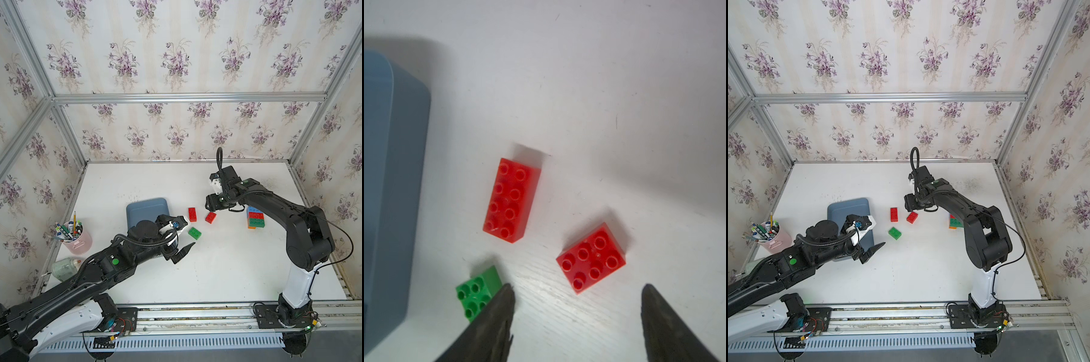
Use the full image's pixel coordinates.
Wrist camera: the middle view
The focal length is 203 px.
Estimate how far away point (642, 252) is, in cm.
17.1
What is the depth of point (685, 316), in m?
0.165
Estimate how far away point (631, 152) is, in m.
0.172
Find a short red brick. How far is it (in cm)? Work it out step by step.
Pixel: (591, 258)
Opposite edges: (564, 275), (616, 242)
Size in the image = sqrt((616 - 564)^2 + (275 - 242)^2) = 62 px
Physical size ≈ 5.0 cm
Distance = focal length * physical size / size in the image = 203 * 5.0 / 62 = 16.4 cm
